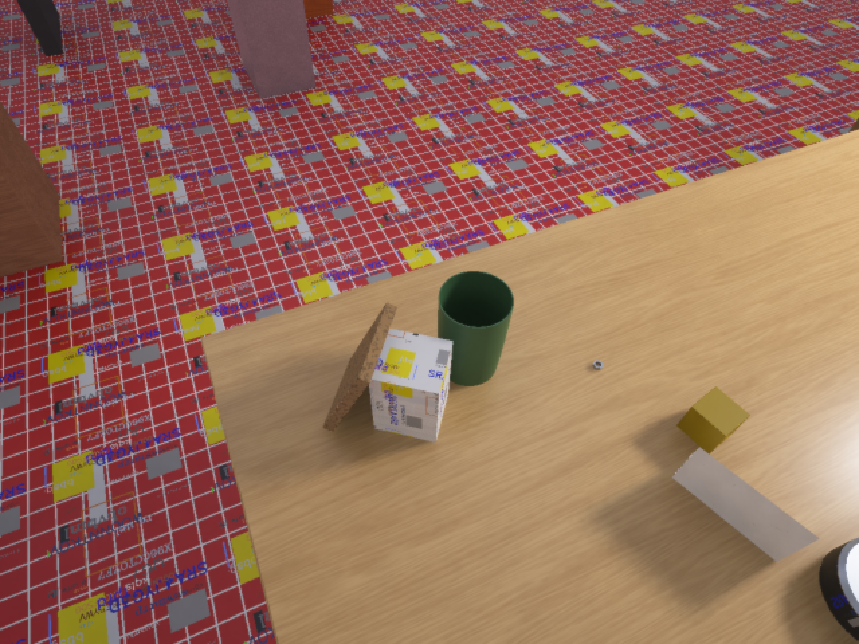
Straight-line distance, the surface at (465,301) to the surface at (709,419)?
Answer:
Roughly 26.0 centimeters
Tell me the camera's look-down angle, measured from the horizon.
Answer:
Roughly 52°
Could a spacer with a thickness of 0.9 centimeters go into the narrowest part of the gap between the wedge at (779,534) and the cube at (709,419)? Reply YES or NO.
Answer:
YES
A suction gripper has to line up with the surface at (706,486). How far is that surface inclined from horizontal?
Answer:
Roughly 90°
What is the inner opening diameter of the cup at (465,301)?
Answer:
Roughly 6.9 centimeters
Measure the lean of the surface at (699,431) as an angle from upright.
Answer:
Roughly 0°
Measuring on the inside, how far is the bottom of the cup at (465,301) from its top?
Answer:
Roughly 10.4 centimeters
